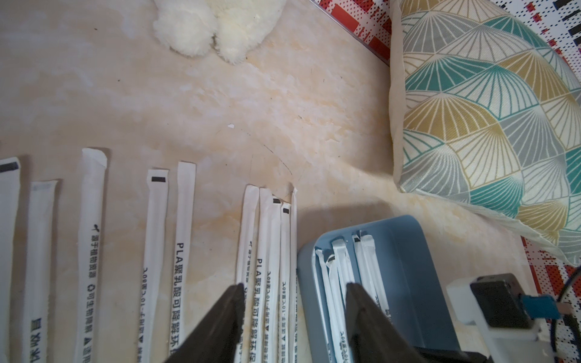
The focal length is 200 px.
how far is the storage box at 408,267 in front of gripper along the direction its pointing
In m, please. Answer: The storage box at 408,267: 0.139 meters.
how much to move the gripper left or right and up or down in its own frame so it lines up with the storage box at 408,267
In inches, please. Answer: Move 6.3 inches right and 5.6 inches down.
